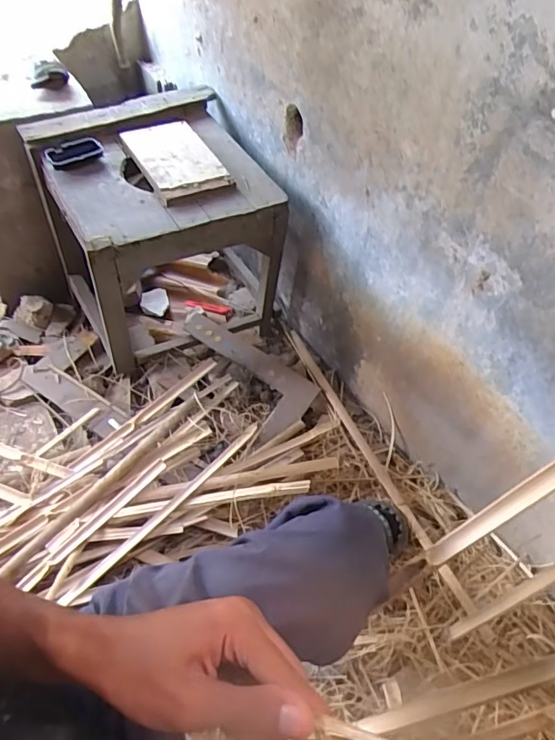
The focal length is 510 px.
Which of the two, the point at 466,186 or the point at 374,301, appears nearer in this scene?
the point at 466,186

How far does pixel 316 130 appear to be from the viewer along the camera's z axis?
97.8cm

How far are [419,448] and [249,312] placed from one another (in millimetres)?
571

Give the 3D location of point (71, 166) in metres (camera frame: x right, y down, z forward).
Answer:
(-0.433, -0.429, 1.076)

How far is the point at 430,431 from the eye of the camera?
41.74 inches

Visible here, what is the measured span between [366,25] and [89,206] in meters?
0.59

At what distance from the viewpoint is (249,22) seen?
104.5 cm

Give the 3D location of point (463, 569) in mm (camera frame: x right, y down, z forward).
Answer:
(360, 388, 991)

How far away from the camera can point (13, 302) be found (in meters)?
1.35

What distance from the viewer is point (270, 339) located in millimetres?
1419

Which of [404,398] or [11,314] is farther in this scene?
[11,314]

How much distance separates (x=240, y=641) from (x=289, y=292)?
110.8cm

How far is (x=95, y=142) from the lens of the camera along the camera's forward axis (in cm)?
107.3

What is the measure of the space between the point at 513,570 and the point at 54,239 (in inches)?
48.83

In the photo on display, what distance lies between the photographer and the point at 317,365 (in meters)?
1.33

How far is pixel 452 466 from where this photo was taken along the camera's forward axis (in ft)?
3.45

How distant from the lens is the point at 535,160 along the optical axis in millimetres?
648

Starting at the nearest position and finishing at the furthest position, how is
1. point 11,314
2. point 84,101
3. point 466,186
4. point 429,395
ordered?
point 466,186 → point 429,395 → point 84,101 → point 11,314

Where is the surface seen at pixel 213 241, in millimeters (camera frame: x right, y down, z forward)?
(-129, -259, 1026)

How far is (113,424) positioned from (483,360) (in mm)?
779

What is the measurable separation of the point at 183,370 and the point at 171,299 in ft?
0.94

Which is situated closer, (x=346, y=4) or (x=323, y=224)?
(x=346, y=4)

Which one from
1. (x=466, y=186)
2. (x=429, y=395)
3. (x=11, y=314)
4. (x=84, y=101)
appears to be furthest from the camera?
(x=11, y=314)
